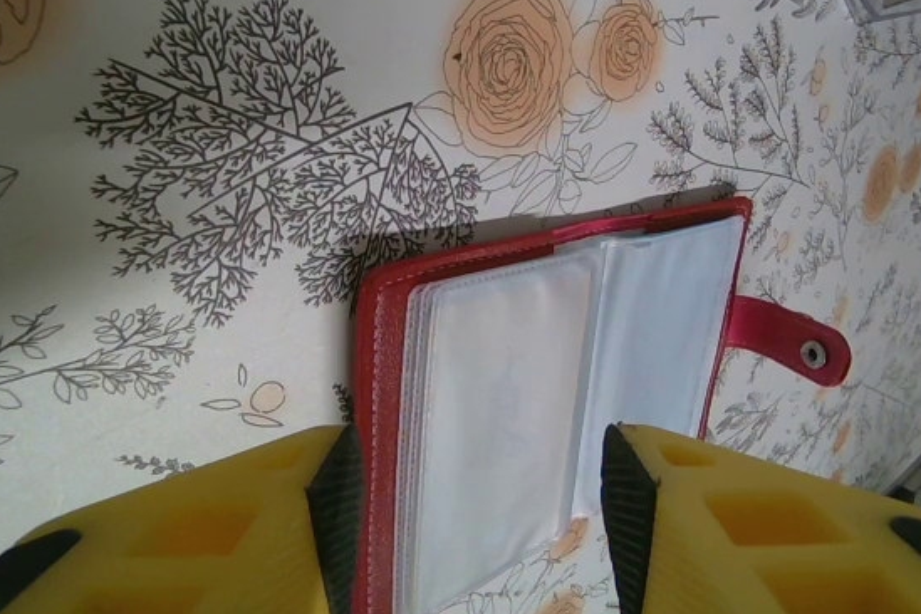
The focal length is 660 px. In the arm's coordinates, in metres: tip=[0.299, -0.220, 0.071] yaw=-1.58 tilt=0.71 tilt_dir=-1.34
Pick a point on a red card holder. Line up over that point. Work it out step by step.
Red card holder: pixel (812, 349)
Going straight down, the gripper lands at: (304, 323)
Gap right in the image: about 0.168 m
Gap up in the image: about -0.053 m
Image right, in the arm's axes = (cos(yaw), sin(yaw)) = (cos(-1.58), sin(-1.58)) = (-0.009, -1.000)
Image up, in the arm's axes = (-sin(yaw), cos(yaw)) = (1.000, -0.009)
Move = gap right * image right + gap up * image up = 0.168 * (-0.009, -1.000) + (-0.053) * (1.000, -0.009) = (-0.055, -0.168) m
New position = tip + move = (0.299, -0.220) + (-0.055, -0.168) = (0.244, -0.388) m
Distance to move = sqrt((-0.055)^2 + (-0.168)^2) = 0.177 m
Lined up already (within 0.02 m)? 0.177 >= 0.02, so no
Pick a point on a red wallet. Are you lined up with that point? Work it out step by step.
Red wallet: pixel (504, 349)
Going straight down, the gripper lands at: (304, 323)
Gap right in the image: about 0.047 m
Gap up in the image: about -0.020 m
Image right, in the arm's axes = (cos(yaw), sin(yaw)) = (cos(-1.58), sin(-1.58)) = (-0.009, -1.000)
Image up, in the arm's axes = (-sin(yaw), cos(yaw)) = (1.000, -0.009)
Move = gap right * image right + gap up * image up = 0.047 * (-0.009, -1.000) + (-0.020) * (1.000, -0.009) = (-0.020, -0.047) m
New position = tip + move = (0.299, -0.220) + (-0.020, -0.047) = (0.279, -0.267) m
Distance to move = sqrt((-0.020)^2 + (-0.047)^2) = 0.051 m
Lined up (within 0.02 m)? 0.051 >= 0.02, so no
